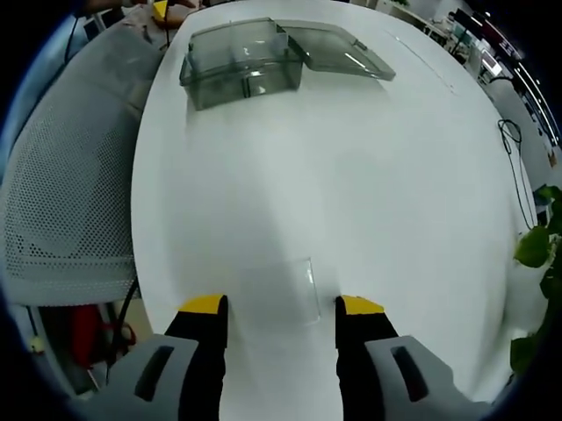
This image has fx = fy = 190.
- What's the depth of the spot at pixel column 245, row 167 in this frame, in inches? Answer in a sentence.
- In camera coordinates, the spot at pixel column 245, row 167 has a depth of 5.6 inches.
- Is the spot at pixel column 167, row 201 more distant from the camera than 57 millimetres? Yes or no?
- yes
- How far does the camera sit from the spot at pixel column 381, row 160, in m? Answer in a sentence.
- The camera sees the spot at pixel column 381, row 160 at a depth of 0.146 metres.
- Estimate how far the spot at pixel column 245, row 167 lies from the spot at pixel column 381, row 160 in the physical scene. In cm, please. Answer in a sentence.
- The straight-line distance between the spot at pixel column 381, row 160 and the spot at pixel column 245, row 167 is 11.9 centimetres.
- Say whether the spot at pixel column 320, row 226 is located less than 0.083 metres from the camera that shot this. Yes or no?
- no
